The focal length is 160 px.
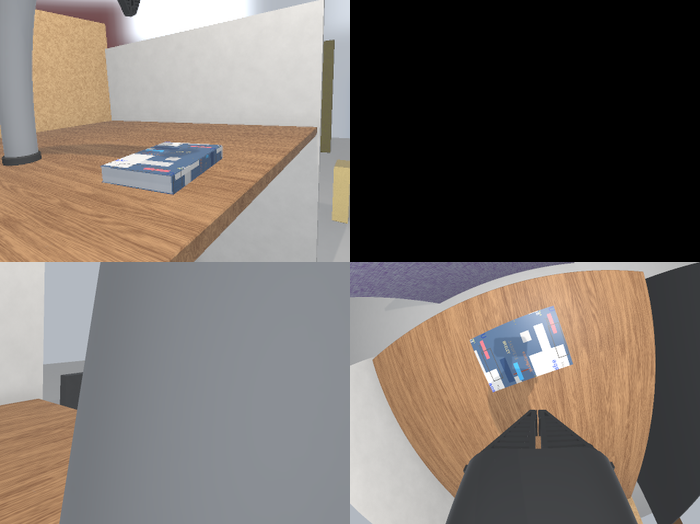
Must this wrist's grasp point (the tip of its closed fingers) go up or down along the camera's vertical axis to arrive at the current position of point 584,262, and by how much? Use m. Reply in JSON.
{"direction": "up", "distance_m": 0.991}

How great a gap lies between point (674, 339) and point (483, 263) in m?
0.967

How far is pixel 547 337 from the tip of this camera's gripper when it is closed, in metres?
0.278

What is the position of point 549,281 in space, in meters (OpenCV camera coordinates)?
(0.055, -0.287, 0.335)

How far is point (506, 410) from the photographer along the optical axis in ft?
1.603

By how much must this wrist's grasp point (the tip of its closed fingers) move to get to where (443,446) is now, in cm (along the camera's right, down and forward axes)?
(-36.4, 20.4, 45.1)

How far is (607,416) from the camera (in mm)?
468

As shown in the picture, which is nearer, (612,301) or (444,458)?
(612,301)

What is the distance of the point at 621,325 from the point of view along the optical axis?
355 mm

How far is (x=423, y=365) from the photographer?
0.456 meters

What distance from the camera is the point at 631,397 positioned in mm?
433

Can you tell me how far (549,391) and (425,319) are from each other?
51.52 inches

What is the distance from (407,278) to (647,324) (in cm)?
101.2

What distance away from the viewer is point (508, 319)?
0.385m

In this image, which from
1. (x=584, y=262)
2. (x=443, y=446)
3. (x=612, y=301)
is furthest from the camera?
(x=584, y=262)

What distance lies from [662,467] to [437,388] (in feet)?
3.315

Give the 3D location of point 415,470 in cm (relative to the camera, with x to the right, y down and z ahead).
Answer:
(-54.8, 36.8, 59.1)

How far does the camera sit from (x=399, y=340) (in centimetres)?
42.7

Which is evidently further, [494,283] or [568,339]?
[494,283]

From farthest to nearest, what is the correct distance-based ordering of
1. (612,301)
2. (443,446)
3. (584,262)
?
(584,262) > (443,446) > (612,301)

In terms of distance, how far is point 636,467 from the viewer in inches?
22.13

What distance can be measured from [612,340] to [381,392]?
35.55 inches

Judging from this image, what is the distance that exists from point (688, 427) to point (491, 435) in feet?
2.314

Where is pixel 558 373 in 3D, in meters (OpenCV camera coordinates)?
(0.093, -0.055, 0.428)

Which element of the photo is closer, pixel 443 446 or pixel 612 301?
pixel 612 301

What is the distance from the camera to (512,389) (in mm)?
460

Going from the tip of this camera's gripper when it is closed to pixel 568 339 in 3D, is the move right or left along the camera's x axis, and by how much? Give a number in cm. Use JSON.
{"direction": "right", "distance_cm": 10.3}
